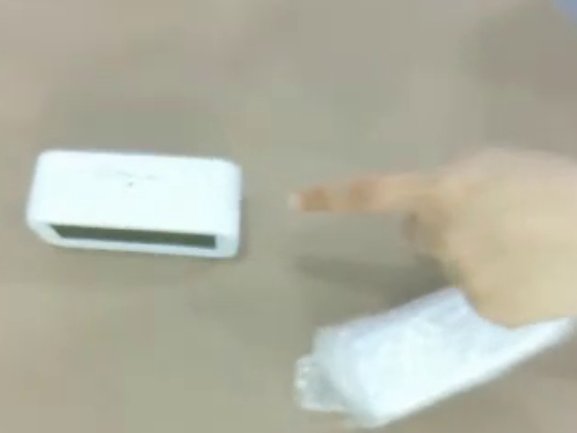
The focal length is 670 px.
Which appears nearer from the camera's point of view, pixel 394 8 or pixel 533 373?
pixel 533 373

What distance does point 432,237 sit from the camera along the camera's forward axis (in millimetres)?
304

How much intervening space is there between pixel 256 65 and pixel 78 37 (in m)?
0.145

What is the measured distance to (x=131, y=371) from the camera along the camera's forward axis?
0.443m

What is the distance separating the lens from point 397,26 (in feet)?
1.735

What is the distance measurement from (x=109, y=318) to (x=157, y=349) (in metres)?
0.040

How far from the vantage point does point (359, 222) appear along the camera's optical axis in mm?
482

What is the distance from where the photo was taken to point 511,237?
0.280 metres

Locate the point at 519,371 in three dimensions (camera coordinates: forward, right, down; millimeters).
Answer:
(463, 171, 110)

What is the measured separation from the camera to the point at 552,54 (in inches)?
21.07

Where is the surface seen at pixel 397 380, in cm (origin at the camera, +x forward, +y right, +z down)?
(37.8, 6.5, 9.4)

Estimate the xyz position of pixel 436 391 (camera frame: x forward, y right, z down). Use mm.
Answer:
(381, 89, 102)

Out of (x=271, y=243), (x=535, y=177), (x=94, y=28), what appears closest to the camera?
(x=535, y=177)

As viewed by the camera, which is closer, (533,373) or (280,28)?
(533,373)

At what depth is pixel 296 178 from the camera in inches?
19.19

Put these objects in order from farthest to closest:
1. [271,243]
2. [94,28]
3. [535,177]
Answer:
[94,28], [271,243], [535,177]

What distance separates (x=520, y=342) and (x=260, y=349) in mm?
175

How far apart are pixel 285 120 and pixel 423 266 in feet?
0.485

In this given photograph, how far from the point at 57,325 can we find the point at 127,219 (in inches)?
4.31

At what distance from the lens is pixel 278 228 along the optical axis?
0.477 meters

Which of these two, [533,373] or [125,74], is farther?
[125,74]

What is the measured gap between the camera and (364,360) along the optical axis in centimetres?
37.9

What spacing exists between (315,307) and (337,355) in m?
0.082
